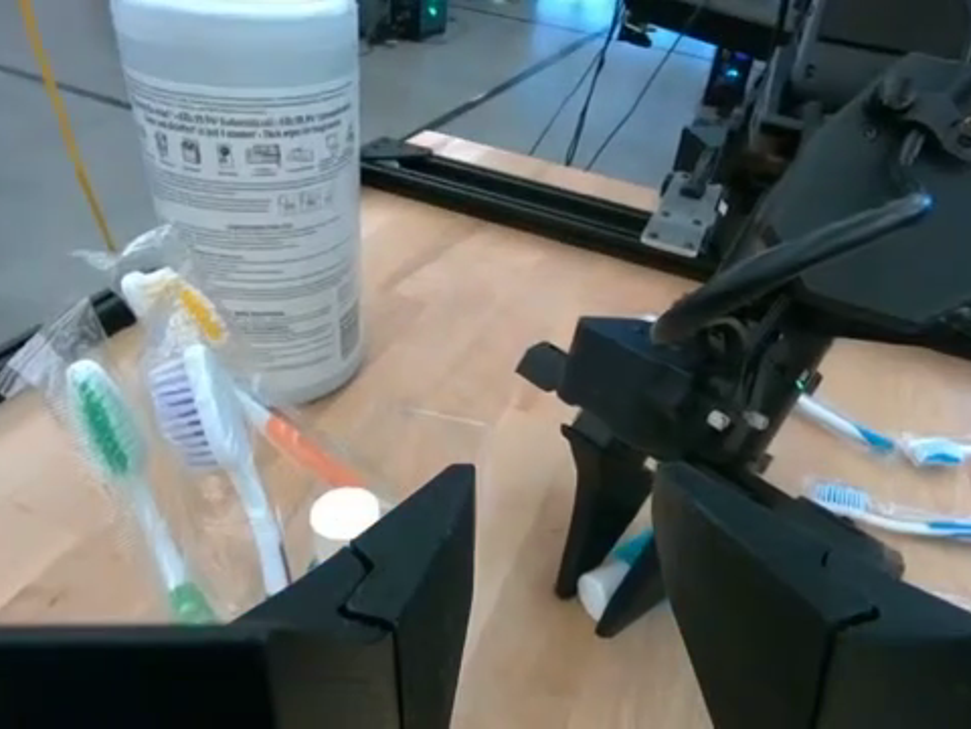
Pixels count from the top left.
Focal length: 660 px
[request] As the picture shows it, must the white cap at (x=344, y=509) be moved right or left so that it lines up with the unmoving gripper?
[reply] Right.
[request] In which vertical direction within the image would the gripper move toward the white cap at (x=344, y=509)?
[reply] Down.
